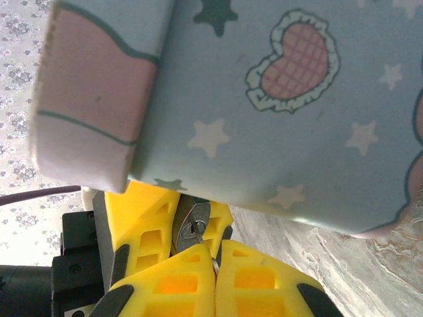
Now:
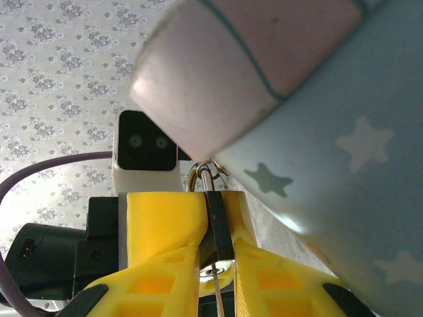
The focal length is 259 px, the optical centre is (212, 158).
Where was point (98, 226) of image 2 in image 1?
moved
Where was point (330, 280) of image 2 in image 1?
on the gripper
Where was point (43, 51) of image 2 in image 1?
out of view
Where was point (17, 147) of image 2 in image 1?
out of view
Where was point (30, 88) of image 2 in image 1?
out of view
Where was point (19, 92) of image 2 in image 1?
out of view
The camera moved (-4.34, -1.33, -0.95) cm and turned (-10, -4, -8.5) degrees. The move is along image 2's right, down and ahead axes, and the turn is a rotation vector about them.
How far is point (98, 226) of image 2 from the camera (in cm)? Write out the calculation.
Same point in image 1: it moved, so can't triangulate
Depth ≈ 15.0 cm
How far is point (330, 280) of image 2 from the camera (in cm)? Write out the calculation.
Same point in image 1: it moves with the camera, so can't triangulate
Depth ≈ 6.4 cm
